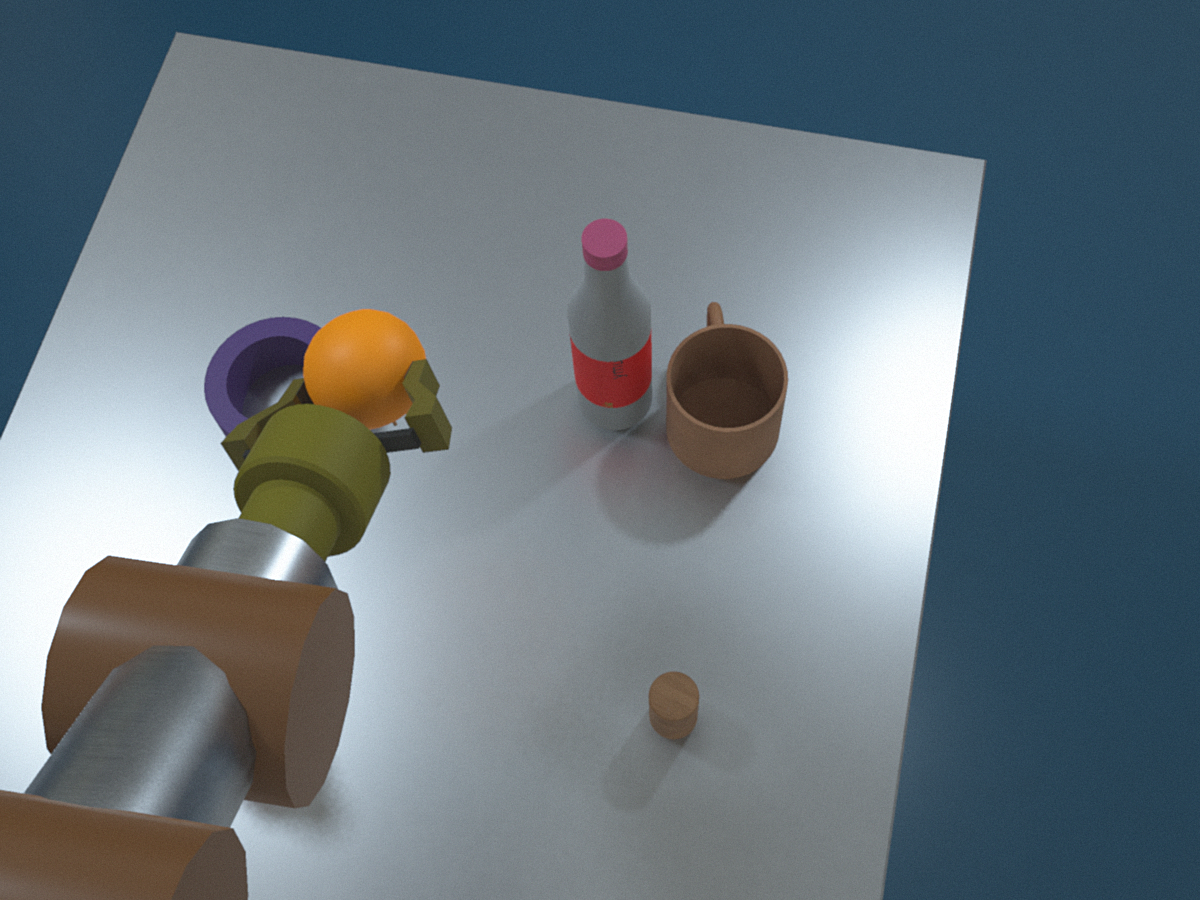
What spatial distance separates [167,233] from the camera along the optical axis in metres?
1.240

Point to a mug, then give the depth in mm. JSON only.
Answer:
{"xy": [725, 396], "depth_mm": 1150}

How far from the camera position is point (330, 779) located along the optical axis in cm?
103.9

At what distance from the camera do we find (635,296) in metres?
1.005

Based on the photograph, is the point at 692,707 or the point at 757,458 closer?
the point at 692,707

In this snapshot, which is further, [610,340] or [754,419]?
[754,419]

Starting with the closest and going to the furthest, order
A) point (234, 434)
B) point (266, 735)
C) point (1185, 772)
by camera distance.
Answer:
point (266, 735), point (234, 434), point (1185, 772)

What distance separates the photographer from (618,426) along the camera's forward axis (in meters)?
1.140

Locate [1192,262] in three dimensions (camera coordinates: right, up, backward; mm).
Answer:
(850, 269, -2080)

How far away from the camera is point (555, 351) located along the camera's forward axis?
1.177 metres

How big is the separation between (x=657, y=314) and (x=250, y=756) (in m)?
0.635

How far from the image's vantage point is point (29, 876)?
1.637 feet

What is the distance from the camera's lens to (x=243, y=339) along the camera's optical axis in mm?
1138

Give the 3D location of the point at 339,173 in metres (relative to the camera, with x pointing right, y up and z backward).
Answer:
(-0.226, 0.240, -1.258)

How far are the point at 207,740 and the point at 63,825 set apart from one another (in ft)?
0.308

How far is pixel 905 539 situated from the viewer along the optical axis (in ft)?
3.603

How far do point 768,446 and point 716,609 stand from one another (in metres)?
0.130

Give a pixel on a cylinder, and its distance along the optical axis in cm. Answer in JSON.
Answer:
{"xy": [673, 705], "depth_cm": 99.6}

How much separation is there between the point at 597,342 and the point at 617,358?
25 millimetres
